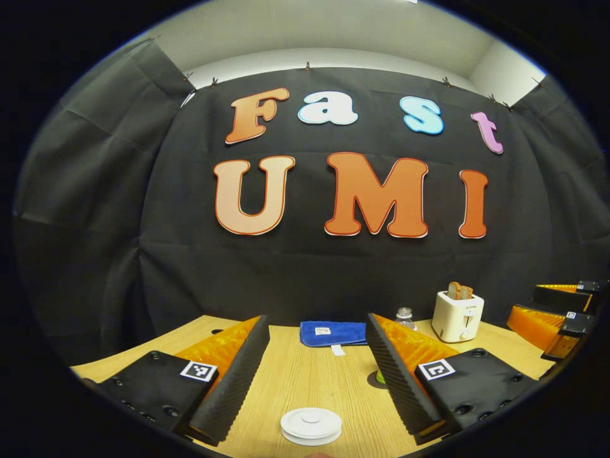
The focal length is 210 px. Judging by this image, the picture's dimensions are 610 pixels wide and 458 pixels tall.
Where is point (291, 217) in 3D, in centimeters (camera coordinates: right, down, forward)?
(-4.7, -4.6, 69.6)

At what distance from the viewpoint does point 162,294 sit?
0.642 metres

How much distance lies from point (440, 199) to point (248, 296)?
0.814 meters

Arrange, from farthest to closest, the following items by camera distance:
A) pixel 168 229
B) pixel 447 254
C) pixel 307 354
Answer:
pixel 168 229
pixel 447 254
pixel 307 354

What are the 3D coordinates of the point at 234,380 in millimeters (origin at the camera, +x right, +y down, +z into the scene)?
(-33, 76, 62)

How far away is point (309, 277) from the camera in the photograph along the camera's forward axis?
684 mm

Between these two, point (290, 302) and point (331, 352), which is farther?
point (290, 302)

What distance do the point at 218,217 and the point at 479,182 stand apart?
3.359 ft

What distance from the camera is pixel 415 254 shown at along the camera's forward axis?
24.17 inches

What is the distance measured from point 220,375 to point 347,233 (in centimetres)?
63.0

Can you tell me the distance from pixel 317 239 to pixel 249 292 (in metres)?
0.345

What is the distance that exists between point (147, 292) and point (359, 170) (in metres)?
0.978

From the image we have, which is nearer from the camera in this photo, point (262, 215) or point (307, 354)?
point (307, 354)

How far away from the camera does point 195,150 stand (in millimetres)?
693

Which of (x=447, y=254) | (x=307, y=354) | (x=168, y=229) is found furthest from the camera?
(x=168, y=229)

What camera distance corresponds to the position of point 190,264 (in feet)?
2.286

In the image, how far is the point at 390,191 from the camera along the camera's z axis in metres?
0.634

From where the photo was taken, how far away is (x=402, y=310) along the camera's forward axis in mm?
315

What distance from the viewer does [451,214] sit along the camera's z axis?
58.8 centimetres

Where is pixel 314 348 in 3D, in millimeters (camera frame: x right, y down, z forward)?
(26, 423, 532)

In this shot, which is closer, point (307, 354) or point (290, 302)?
point (307, 354)

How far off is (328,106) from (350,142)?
219 millimetres

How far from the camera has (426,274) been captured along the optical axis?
59.4 centimetres
